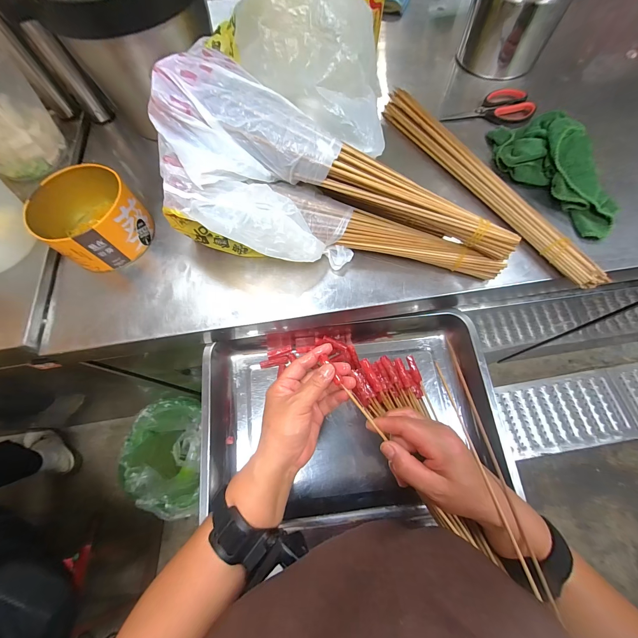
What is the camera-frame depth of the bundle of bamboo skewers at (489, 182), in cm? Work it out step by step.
Opposite edges: (389, 99), (595, 287)
True size across the line of sight ≈ 39.1 cm
Apparent size = √((595 − 389)² + (287 − 99)²) = 279 px
Focal length ≈ 290 px
Depth = focal length × true size / apparent size = 290 × 39.1 / 279 = 40.6 cm
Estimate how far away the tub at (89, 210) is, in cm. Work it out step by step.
Opposite edges: (44, 179), (141, 256)
True size across the line of sight ≈ 16.3 cm
Apparent size = √((141 − 44)² + (256 − 179)²) = 124 px
Depth = focal length × true size / apparent size = 290 × 16.3 / 124 = 38.1 cm
